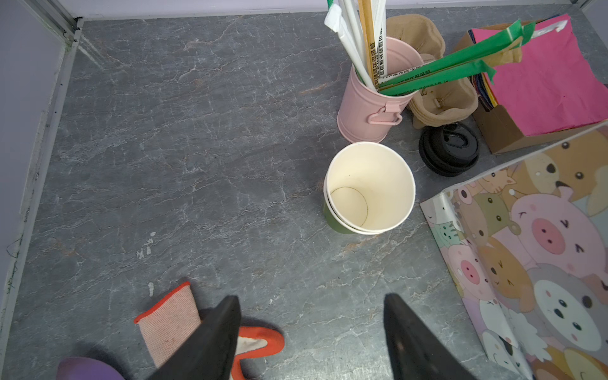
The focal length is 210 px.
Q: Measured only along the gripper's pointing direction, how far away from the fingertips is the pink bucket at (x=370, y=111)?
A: Roughly 23.6 centimetres ahead of the tips.
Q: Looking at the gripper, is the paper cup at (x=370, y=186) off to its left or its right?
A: Right, judging by the image.
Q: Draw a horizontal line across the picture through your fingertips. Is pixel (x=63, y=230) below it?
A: No.
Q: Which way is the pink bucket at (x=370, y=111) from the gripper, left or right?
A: I'm going with right.
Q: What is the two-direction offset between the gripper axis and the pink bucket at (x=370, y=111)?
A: The gripper should go 8.6 centimetres to the right and 4.4 centimetres up.
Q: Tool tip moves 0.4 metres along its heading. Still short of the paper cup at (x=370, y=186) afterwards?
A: no
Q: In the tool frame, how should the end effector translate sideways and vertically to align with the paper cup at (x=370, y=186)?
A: To center the paper cup at (x=370, y=186) on the tool axis, the gripper moves 8.6 centimetres to the right and 4.1 centimetres down.
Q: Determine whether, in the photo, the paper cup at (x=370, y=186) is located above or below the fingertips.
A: The paper cup at (x=370, y=186) appears above the fingertips in the photo.
